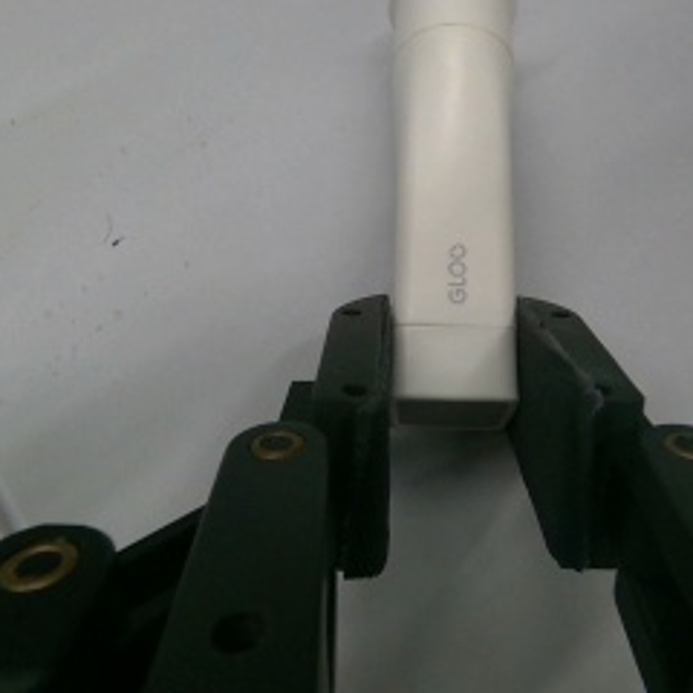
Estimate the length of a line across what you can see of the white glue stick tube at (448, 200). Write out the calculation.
Physical size ~ 1.7 cm
Endpoints: (397, 200), (509, 200)
Size in pixels = 509 - 397 = 112 px
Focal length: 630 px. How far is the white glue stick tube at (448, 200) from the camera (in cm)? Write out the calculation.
Distance from the camera = focal length * physical size / size in pixels = 630 * 1.7 / 112 = 9.6 cm
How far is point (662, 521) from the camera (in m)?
0.062
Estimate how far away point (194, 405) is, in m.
0.112
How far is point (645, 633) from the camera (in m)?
0.070
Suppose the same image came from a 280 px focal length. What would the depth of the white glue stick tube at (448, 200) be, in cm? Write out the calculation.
Distance from the camera = focal length * physical size / size in pixels = 280 * 1.7 / 112 = 4.2 cm
